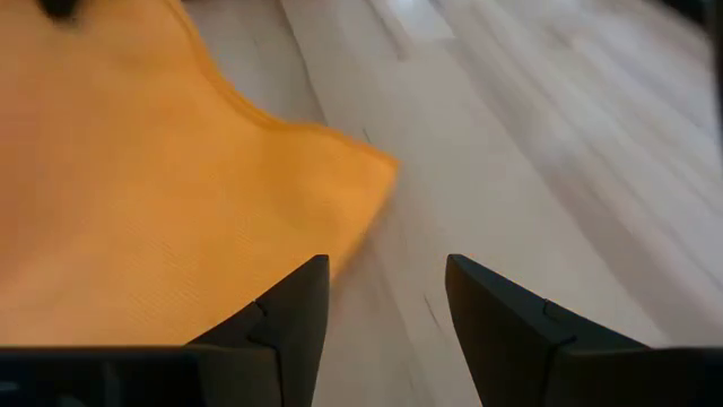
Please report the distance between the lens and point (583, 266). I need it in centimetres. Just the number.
18.4
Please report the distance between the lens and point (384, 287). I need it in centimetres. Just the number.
17.0
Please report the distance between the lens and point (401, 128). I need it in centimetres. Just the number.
23.7
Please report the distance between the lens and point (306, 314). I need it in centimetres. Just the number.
7.5
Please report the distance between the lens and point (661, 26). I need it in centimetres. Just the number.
35.3
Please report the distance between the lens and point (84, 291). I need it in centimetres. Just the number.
13.9
